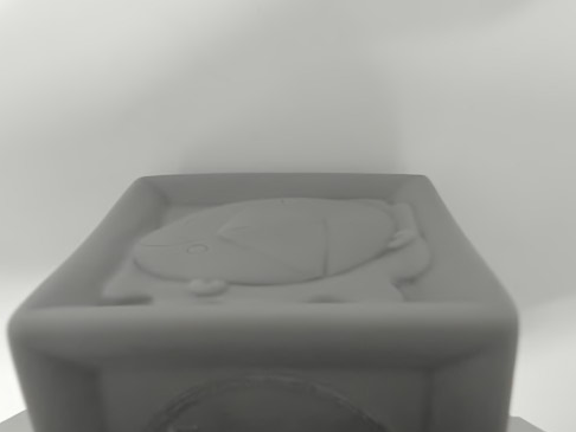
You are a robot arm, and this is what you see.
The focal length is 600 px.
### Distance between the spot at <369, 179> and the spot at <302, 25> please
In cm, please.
3.1 centimetres

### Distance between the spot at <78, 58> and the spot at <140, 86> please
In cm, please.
1.2 centimetres

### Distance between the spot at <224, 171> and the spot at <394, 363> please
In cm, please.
5.9 centimetres

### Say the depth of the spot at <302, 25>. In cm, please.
10.8 centimetres

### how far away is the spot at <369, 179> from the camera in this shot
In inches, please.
4.5 inches

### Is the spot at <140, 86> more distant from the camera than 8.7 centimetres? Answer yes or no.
Yes

